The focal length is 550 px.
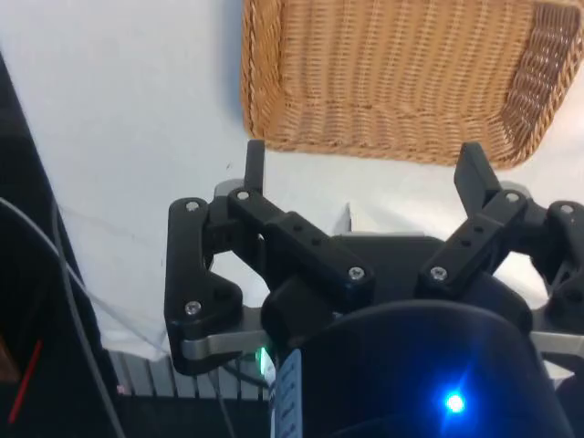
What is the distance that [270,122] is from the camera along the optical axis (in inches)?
22.66

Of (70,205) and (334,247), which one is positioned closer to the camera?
(334,247)

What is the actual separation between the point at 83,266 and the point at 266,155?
0.343 metres

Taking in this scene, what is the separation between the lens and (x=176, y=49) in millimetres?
559

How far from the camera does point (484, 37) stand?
1.746ft

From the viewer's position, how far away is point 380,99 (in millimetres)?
583

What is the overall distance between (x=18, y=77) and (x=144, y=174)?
16.8 cm

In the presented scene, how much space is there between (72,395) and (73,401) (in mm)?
13

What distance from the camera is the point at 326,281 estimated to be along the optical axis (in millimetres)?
136

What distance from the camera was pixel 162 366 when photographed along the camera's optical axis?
1.003m

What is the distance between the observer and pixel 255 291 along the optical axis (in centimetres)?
83.6

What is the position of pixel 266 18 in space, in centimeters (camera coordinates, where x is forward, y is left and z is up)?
(49.4, 2.4, 18.6)

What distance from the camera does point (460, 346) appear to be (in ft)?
0.357

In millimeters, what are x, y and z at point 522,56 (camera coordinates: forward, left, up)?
(543, -222, 168)

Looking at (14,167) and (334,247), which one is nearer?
(334,247)

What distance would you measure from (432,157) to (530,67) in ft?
0.402

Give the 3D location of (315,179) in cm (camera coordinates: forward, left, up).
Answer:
(67.0, -2.6, 6.0)

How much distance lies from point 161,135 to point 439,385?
1.892 ft

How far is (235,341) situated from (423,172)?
55.1 cm

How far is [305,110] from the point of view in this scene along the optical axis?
23.14 inches

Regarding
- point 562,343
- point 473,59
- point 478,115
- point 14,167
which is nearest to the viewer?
point 562,343

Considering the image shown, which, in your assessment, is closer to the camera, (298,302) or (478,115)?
(298,302)

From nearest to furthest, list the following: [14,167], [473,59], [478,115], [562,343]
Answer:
[562,343] < [473,59] < [478,115] < [14,167]
